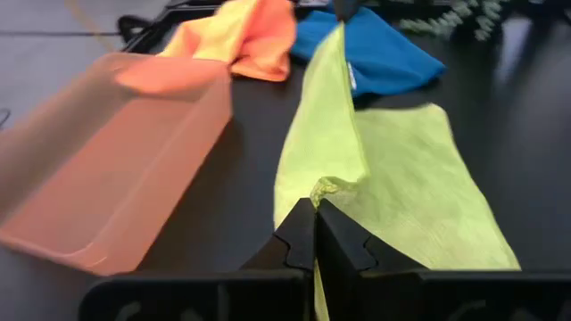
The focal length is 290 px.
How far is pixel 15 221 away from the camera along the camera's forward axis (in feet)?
0.96

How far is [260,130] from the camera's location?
14.05 inches

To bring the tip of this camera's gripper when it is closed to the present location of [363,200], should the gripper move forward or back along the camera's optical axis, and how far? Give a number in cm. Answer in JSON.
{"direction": "forward", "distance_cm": 16.2}

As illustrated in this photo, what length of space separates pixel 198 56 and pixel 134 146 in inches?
7.22

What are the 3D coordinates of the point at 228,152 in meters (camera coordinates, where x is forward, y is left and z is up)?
(0.337, 0.069, 0.014)

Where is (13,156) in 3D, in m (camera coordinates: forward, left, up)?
(0.298, 0.286, 0.008)

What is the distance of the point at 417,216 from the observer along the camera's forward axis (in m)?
0.26

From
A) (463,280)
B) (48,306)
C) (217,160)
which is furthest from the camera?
(217,160)

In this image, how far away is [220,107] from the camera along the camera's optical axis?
0.34 metres

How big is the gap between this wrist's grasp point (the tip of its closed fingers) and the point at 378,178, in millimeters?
195

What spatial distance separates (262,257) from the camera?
64 mm

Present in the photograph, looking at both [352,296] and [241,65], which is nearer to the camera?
[352,296]

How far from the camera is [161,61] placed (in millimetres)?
371

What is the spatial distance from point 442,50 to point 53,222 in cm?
55.0

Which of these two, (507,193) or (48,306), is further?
(507,193)

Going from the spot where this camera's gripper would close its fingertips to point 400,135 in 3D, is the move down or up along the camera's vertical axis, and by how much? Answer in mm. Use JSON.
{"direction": "up", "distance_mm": 51}

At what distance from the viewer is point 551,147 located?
0.977 ft

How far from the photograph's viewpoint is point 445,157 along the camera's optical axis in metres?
0.30

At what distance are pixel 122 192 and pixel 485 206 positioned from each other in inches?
14.11

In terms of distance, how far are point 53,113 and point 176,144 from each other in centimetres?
18.2

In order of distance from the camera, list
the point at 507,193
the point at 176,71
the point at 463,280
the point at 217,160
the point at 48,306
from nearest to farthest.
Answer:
the point at 463,280 < the point at 48,306 < the point at 507,193 < the point at 217,160 < the point at 176,71

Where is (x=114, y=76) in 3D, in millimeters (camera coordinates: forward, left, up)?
(400, 242, 123)

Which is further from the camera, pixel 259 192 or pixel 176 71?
pixel 176 71

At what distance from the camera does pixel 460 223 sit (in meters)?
0.25

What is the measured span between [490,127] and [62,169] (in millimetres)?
498

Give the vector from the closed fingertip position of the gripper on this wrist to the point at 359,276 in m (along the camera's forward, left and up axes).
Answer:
(-0.051, -0.004, -0.004)

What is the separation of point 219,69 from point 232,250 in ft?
0.69
